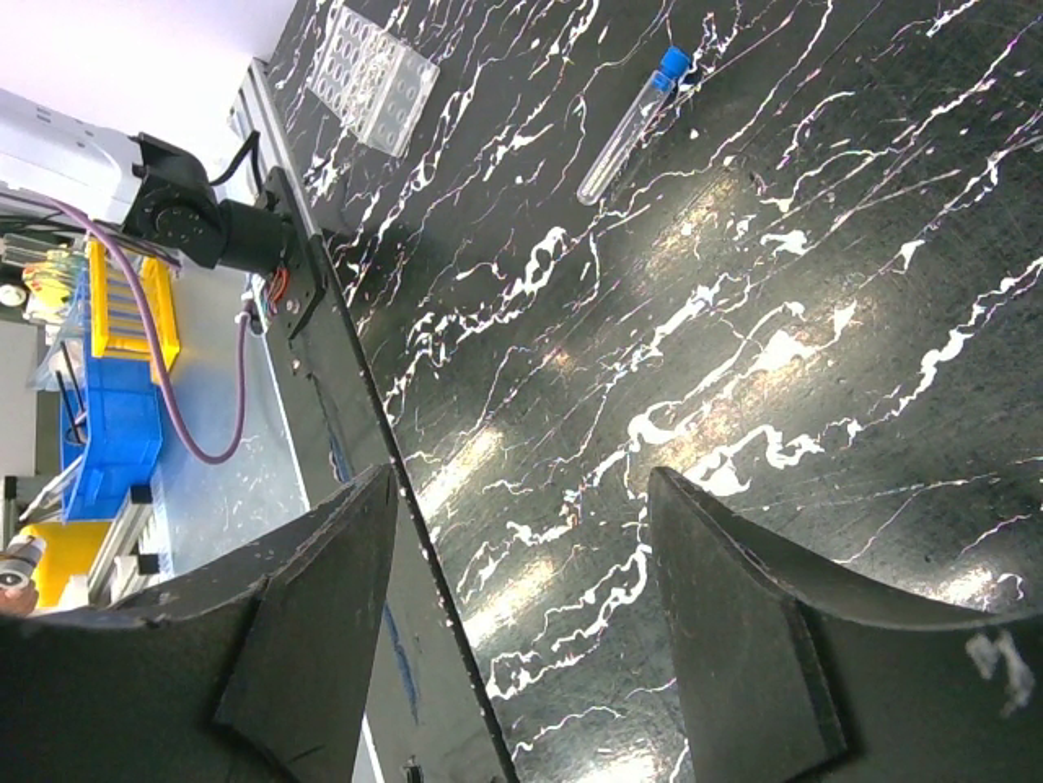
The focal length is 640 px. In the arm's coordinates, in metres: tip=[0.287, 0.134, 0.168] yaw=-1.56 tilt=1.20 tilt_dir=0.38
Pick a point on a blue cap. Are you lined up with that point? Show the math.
Blue cap: at (675, 64)
Where the gripper would land if lowered vertically: (789, 494)
Gap right in the image ≈ -0.033 m
Gap up in the image ≈ 0.213 m
Image right, in the arm's axes = (cos(yaw), sin(yaw)) = (cos(-1.56), sin(-1.56)) = (0.011, -1.000)
Image up, in the arm's axes = (-sin(yaw), cos(yaw)) = (1.000, 0.011)
Move = gap right · image right + gap up · image up = -0.033 · (0.011, -1.000) + 0.213 · (1.000, 0.011) = (0.213, 0.035) m
Target = tip + move = (0.287, 0.134) + (0.213, 0.035) = (0.500, 0.169) m
Distance to move = √(0.213² + 0.035²) = 0.216 m
Lined up (within 0.02 m)? 0.216 ≥ 0.02, so no
